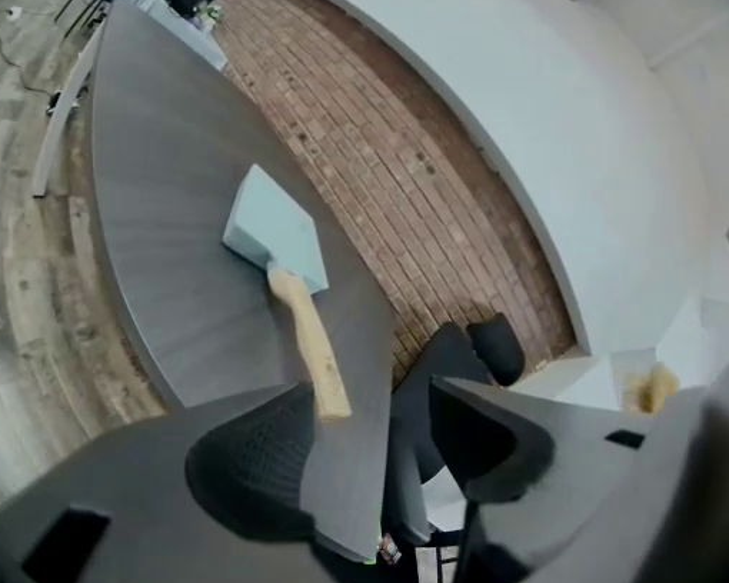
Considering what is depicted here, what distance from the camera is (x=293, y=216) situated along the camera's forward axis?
352 mm

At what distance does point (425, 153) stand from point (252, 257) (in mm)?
824

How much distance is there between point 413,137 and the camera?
2.448ft

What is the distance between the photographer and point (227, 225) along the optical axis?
21.8 centimetres

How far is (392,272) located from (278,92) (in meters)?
1.03

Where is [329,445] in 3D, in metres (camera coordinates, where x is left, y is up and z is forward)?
(0.035, -0.154, 0.192)

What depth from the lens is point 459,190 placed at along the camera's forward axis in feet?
2.52

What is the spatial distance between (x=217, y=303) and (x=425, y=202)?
816 mm

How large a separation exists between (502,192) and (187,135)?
39.26 inches

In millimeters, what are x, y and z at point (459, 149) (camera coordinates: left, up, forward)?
(-387, 578, 730)

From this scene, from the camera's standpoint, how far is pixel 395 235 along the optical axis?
2.753 ft

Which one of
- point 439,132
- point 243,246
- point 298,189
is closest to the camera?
point 243,246

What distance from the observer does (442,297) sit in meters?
0.87

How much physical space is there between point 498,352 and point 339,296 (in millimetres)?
720

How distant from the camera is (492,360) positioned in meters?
0.80

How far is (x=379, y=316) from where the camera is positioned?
628mm

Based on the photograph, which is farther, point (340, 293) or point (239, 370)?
point (340, 293)

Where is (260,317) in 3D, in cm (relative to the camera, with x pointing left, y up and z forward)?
(10.8, -2.8, 21.3)

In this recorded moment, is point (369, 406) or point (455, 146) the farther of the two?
point (455, 146)

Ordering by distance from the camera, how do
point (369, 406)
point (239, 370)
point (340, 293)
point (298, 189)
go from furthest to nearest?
point (298, 189)
point (340, 293)
point (369, 406)
point (239, 370)

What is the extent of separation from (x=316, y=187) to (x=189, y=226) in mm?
754

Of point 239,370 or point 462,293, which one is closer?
point 239,370

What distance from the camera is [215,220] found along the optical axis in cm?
21.8
